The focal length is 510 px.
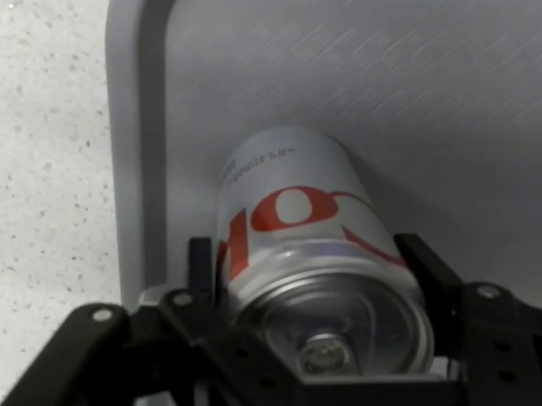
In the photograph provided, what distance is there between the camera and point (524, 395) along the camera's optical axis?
0.281 ft

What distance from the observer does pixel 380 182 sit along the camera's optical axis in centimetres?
23.0

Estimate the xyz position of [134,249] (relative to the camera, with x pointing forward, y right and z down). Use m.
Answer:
(0.223, -0.061, 0.021)

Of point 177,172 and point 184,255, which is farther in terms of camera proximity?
point 184,255

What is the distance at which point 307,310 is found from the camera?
0.440ft

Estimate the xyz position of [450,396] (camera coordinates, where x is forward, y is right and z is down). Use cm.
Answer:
(9.4, 3.1, 3.4)

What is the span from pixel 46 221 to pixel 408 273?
6.49 inches

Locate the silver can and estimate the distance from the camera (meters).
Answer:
[296, 208], 0.151 meters

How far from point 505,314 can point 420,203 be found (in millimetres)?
124

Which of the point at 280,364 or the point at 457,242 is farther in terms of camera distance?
the point at 457,242

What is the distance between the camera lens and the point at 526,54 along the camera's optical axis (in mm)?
210

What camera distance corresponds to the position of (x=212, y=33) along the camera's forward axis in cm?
19.2

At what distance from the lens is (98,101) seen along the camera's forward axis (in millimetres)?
202

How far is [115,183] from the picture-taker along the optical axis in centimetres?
20.7

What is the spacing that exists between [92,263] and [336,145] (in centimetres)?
12.7

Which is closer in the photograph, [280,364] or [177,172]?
[280,364]

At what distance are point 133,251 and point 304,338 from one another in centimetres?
11.2

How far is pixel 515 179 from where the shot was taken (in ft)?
0.773
